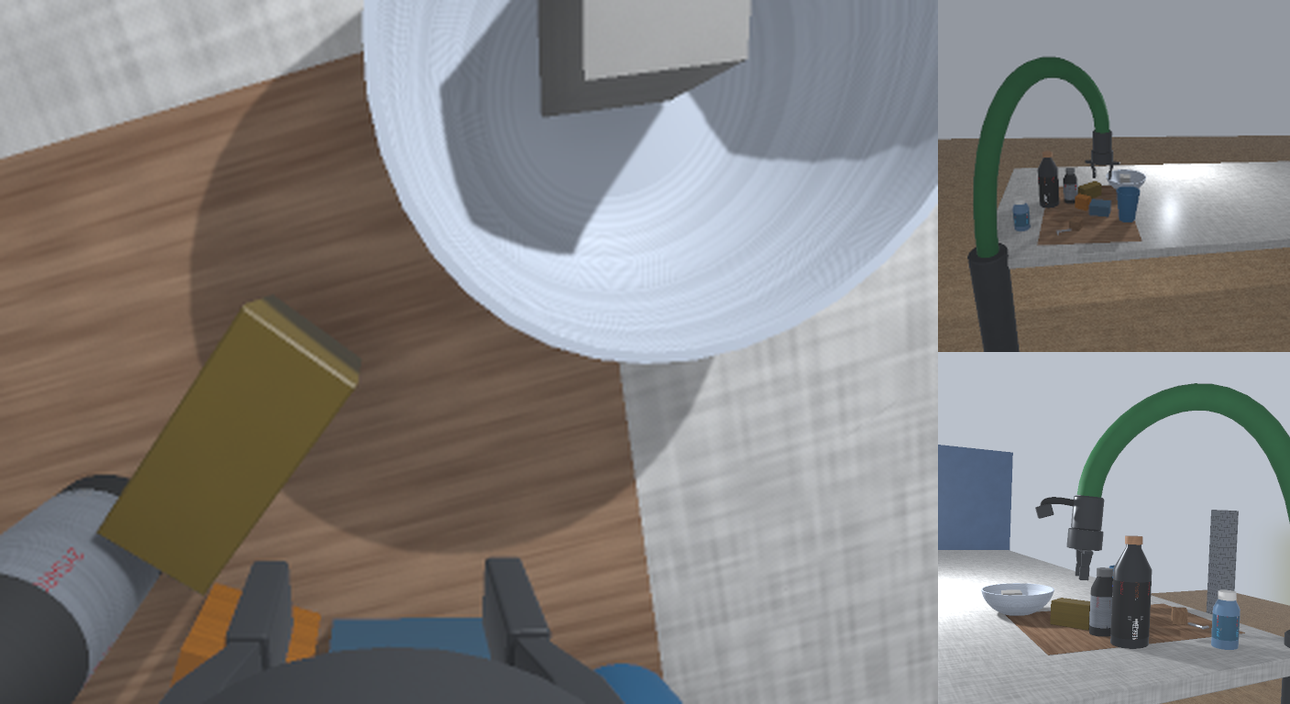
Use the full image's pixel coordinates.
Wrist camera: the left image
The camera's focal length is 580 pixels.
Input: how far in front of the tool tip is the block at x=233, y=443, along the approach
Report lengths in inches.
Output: 1.5 in
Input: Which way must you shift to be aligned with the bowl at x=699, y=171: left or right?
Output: right
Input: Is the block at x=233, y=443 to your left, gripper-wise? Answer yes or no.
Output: yes
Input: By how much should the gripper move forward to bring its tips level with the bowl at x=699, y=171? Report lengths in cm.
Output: 8.5 cm
